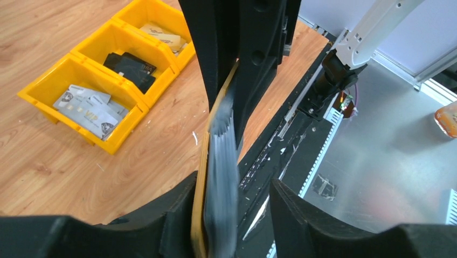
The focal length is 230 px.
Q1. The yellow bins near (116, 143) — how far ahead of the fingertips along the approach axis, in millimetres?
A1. Around 176 mm.

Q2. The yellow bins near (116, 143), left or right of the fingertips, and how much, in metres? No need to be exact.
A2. Left 0.22 m.

